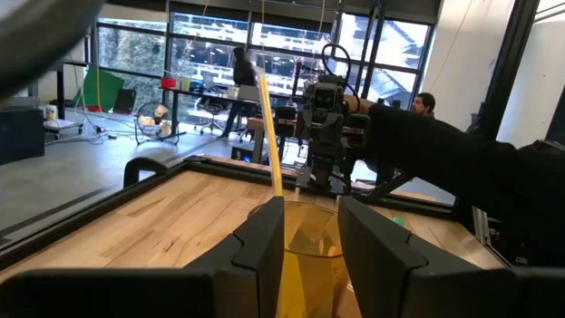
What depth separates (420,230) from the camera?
64.9 cm

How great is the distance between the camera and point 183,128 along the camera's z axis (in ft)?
15.825

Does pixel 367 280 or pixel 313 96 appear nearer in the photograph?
pixel 367 280

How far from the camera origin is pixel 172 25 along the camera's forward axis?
4.664m

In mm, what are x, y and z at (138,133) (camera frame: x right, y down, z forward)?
(-2122, -374, 4338)

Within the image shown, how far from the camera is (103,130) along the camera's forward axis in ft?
13.936

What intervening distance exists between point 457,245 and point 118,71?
538.6 centimetres

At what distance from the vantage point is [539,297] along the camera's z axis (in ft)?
0.116

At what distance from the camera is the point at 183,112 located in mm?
4793

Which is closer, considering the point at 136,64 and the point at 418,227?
the point at 418,227

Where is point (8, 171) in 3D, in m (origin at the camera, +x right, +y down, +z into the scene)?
(-2.425, 0.113, 2.610)

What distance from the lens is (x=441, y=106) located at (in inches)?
165.32

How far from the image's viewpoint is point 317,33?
4574 millimetres

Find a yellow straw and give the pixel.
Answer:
[272, 139]

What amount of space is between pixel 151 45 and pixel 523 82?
5252 mm

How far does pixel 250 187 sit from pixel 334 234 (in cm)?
51.9

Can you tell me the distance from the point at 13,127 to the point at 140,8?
280.2 centimetres

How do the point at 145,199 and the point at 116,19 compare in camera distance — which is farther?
the point at 116,19
